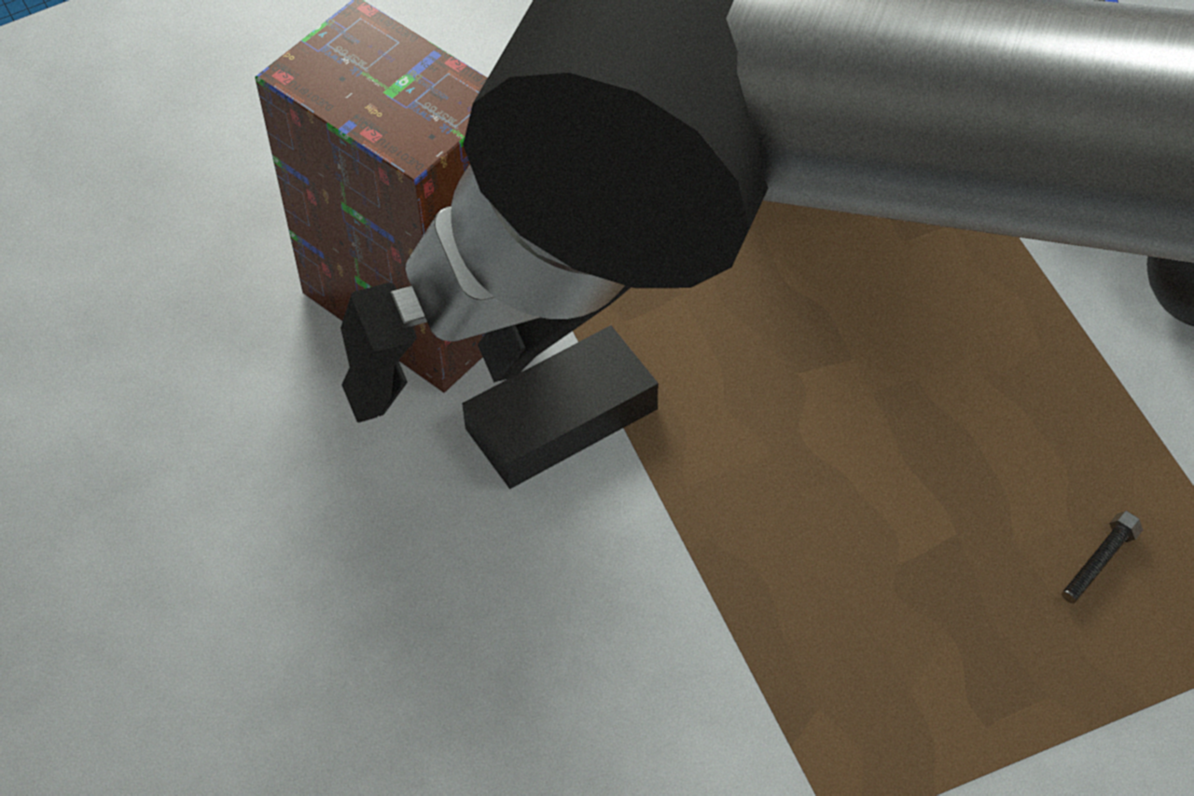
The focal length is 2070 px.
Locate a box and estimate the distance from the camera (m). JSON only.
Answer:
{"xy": [368, 160], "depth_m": 0.921}

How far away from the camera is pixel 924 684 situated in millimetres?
938

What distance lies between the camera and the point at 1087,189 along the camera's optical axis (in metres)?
0.56

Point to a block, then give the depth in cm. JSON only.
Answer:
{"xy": [561, 406], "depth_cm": 100.3}

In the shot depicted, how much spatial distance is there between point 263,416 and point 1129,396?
429mm

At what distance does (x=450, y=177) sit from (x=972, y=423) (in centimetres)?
28.9

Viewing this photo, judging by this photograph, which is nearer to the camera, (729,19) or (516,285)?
(729,19)

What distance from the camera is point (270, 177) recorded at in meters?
1.12

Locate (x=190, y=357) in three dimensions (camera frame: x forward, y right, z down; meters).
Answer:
(1.053, -0.206, -0.021)

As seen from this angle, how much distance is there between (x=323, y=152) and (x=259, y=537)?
0.616 ft

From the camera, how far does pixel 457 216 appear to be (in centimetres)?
70.6

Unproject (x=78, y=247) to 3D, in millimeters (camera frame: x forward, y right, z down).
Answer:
(1096, -274, -80)

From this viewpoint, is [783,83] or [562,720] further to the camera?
[562,720]

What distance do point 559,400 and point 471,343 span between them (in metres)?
0.06

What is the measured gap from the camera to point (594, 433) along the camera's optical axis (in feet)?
3.31

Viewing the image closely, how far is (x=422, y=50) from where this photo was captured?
95.0 cm

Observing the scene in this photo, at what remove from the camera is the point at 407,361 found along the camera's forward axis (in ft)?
3.41

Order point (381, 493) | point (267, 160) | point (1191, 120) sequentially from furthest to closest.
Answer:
1. point (267, 160)
2. point (381, 493)
3. point (1191, 120)

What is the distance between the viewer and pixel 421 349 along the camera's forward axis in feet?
3.35
